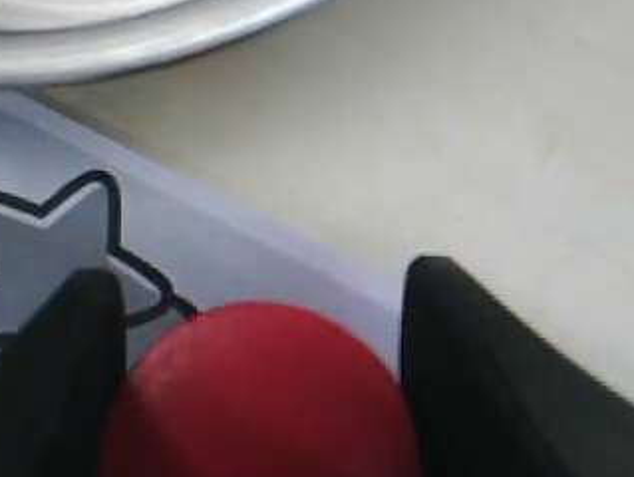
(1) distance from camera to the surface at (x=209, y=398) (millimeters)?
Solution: Somewhere near 104 mm.
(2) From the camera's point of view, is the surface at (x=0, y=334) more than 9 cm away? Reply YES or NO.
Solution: YES
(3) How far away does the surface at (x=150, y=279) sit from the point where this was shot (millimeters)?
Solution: Roughly 166 mm.
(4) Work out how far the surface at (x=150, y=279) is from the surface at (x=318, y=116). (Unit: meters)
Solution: Looks like 0.040 m.
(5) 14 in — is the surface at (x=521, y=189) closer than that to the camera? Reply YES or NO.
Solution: YES
